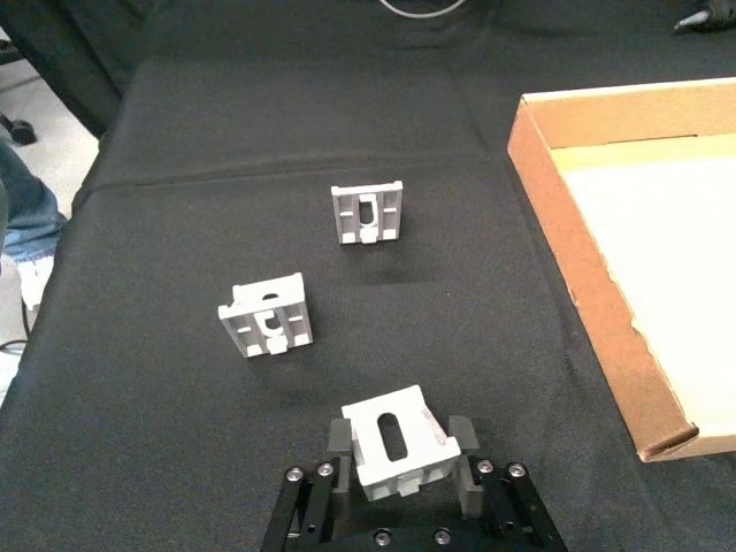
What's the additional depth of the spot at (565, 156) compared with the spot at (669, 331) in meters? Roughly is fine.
Compared with the spot at (669, 331), the spot at (565, 156) is farther from the lens by 0.07 m.
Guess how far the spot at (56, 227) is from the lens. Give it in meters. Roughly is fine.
Relative to the camera, the spot at (56, 227) sits at a depth of 1.09 m.
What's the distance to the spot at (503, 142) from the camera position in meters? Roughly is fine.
The camera sees the spot at (503, 142) at a depth of 0.30 m.
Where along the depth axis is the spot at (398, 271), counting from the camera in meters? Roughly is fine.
The camera is separated from the spot at (398, 271) by 0.24 m.
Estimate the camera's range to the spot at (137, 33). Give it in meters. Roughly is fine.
The photo places the spot at (137, 33) at a depth of 0.98 m.
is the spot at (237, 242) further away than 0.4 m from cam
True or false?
false
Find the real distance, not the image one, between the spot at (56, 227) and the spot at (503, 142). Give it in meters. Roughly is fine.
The actual distance between the spot at (56, 227) and the spot at (503, 142) is close to 1.15 m.
